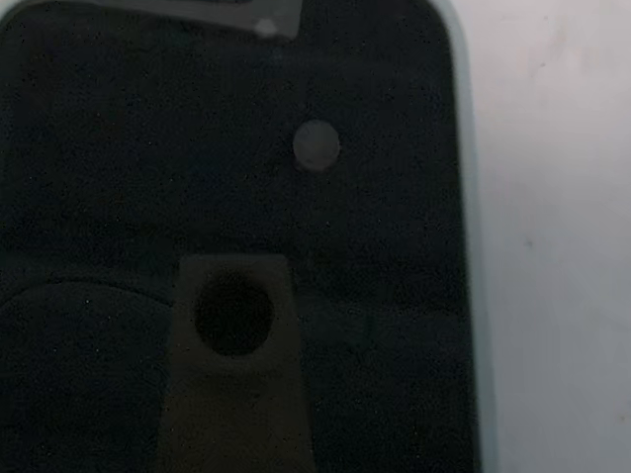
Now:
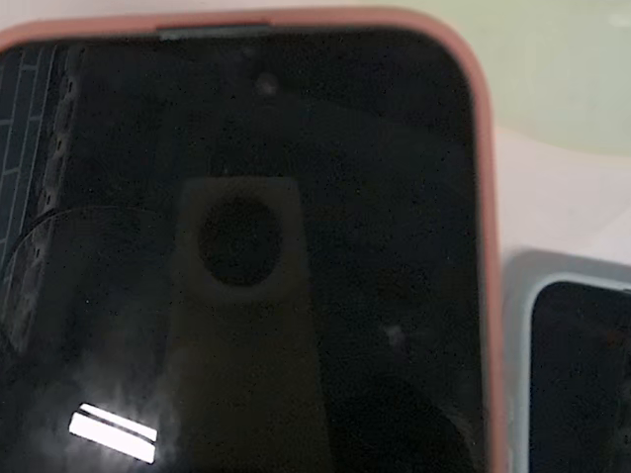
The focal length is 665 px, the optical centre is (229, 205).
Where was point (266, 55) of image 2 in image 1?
moved
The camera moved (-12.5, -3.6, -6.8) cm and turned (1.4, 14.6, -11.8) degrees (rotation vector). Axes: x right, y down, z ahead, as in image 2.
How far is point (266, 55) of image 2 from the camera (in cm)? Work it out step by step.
Match in image 1: it moved, so can't triangulate
Depth ≈ 8.8 cm
